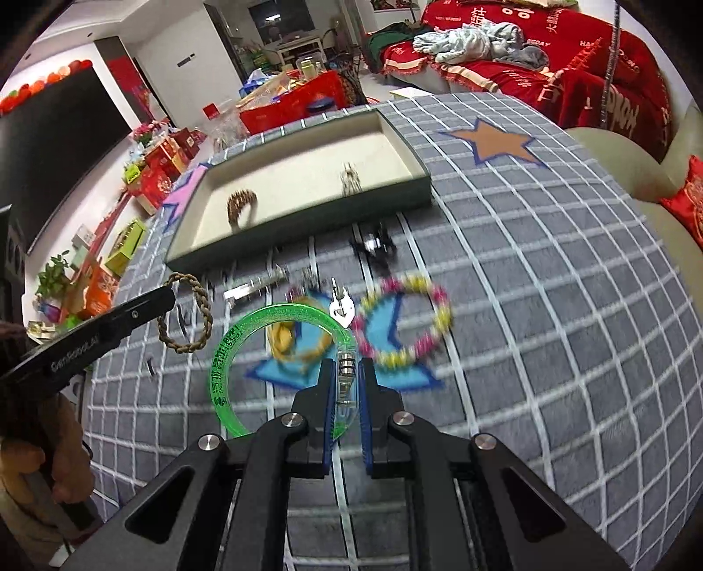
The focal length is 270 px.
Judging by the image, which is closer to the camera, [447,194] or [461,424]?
[461,424]

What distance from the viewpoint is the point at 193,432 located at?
176 millimetres

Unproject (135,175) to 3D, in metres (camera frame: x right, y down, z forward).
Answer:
(-1.965, -1.180, 1.770)

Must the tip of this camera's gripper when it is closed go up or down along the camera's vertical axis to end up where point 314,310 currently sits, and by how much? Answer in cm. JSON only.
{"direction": "up", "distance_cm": 3.1}

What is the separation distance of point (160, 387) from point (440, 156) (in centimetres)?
39.8

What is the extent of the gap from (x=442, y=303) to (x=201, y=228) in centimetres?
31.6

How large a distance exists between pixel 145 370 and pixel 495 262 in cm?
34.7

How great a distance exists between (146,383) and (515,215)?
1.306ft

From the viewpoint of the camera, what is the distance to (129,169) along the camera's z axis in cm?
176.2

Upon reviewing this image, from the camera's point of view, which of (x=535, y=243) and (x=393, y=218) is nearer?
(x=535, y=243)

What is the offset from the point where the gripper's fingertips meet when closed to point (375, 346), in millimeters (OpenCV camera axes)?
(20, -5, 51)

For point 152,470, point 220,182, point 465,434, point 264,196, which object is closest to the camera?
point 465,434

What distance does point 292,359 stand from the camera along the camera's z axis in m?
0.18

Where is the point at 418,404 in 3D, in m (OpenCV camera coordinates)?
(0.045, 0.064, 0.153)

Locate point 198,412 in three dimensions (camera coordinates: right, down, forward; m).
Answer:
(-0.119, 0.092, 0.184)

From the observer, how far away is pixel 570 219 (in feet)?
0.62

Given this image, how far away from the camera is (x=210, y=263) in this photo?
10.26 inches

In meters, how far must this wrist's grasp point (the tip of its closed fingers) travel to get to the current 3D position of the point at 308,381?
0.06

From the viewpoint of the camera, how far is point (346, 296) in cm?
20.4

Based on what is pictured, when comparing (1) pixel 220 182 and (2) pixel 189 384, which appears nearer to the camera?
(2) pixel 189 384

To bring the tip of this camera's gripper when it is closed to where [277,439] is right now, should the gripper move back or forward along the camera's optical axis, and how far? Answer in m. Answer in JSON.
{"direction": "back", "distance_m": 0.065}

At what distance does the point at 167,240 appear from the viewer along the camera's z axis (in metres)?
0.34

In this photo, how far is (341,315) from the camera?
19.4 centimetres

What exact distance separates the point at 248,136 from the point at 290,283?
810 mm

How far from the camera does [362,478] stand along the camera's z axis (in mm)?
136

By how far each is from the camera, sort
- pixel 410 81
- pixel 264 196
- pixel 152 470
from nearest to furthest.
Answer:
pixel 152 470 < pixel 264 196 < pixel 410 81

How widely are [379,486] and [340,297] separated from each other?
0.446 ft
